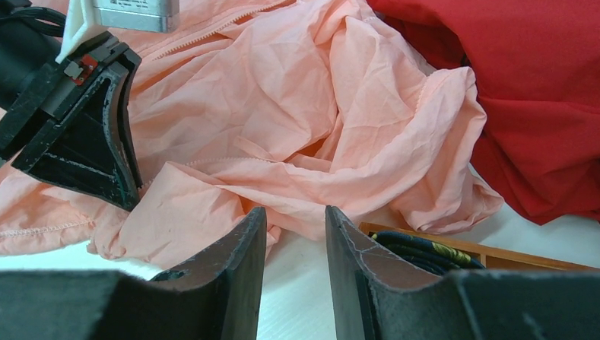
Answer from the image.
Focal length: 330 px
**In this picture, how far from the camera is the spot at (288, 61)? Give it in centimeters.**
Estimated at 29 centimeters.

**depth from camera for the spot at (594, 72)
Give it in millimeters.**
205 millimeters, roughly.

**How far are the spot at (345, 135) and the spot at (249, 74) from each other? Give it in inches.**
Somewhere around 5 inches.

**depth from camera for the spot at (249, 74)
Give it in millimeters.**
299 millimeters or so.

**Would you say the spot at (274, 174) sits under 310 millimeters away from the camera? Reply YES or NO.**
YES

